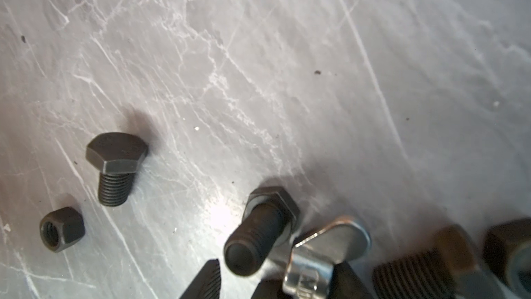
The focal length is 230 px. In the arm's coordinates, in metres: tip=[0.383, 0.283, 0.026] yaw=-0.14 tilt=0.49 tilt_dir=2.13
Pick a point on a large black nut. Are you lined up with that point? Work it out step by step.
Large black nut: at (62, 223)
Where the gripper would land: (280, 257)
Gap right in the picture ~ -0.127 m
Gap up in the picture ~ 0.001 m
Picture right, in the arm's axes = (cos(yaw), sin(yaw)) = (cos(-0.14), sin(-0.14)) = (0.990, -0.140)
Picture up, in the arm's axes = (-sin(yaw), cos(yaw)) = (0.140, 0.990)
Move = gap right * picture right + gap up * picture up = -0.127 * (0.990, -0.140) + 0.001 * (0.140, 0.990) = (-0.126, 0.019) m
New position = tip + move = (0.383, 0.283) + (-0.126, 0.019) = (0.257, 0.302) m
Length of the move = sqrt((-0.126)**2 + 0.019**2) = 0.127 m
Lined up (within 0.02 m)? 0.127 >= 0.02, so no
